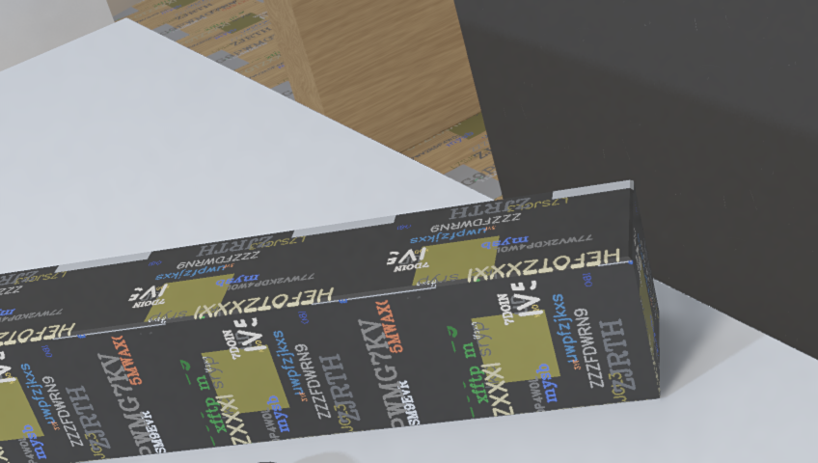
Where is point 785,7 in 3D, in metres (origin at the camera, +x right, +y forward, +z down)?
(0.162, 0.601, -0.096)

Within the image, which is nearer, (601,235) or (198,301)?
(601,235)

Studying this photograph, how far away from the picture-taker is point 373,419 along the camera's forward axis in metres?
0.363

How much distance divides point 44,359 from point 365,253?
0.089m

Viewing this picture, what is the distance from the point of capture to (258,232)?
48.1cm

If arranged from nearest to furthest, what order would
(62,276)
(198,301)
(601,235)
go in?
(601,235), (198,301), (62,276)

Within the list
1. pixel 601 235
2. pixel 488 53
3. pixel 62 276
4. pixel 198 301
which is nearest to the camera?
pixel 601 235

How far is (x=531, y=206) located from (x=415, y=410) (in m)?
0.060

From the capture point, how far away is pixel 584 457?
335 mm

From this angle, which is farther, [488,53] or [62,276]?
[488,53]

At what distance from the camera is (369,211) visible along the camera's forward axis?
0.474m

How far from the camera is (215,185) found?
20.63 inches

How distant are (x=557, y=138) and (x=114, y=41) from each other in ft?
0.870

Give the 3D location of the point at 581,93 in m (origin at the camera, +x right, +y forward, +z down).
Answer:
(0.095, 0.775, -0.077)

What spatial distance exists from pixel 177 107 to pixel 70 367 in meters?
0.252

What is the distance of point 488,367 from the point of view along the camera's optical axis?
13.75 inches

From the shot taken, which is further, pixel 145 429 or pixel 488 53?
pixel 488 53

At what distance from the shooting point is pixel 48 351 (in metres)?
0.367

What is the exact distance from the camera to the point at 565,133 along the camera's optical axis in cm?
81.0

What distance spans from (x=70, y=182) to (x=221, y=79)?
0.303 ft

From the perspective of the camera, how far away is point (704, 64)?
668 millimetres

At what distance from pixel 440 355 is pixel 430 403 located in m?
0.016

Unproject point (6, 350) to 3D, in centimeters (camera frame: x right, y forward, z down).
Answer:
(-10.6, 36.9, 3.1)
